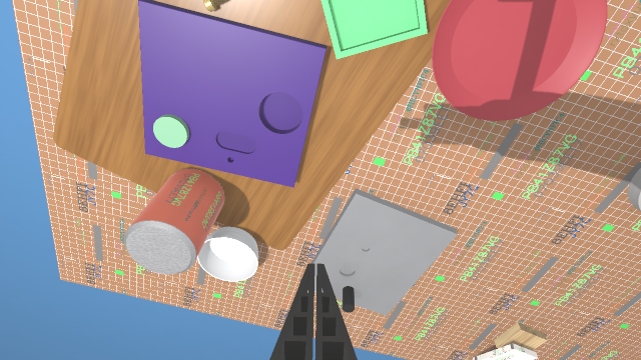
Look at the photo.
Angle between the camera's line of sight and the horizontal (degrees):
58°
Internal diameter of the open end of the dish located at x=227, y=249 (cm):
8.0 cm
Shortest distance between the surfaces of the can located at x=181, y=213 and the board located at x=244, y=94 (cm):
1.2 cm
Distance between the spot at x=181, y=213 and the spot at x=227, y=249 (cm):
15.3 cm
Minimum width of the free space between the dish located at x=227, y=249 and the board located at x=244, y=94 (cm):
9.0 cm
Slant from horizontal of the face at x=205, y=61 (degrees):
0°
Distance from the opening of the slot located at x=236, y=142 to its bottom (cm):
0.3 cm
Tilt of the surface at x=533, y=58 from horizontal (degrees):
0°
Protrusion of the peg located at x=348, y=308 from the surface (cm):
3.2 cm
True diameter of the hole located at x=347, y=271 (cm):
2.2 cm
